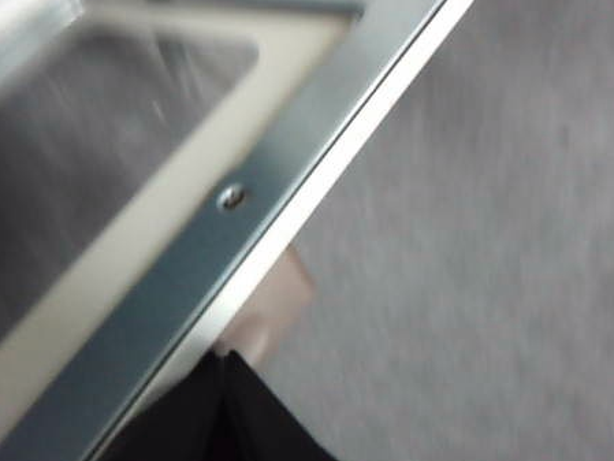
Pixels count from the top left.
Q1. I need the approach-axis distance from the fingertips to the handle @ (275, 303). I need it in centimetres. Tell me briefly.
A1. The remaining forward travel before the fingers are even with the handle @ (275, 303) is 0.6 centimetres.

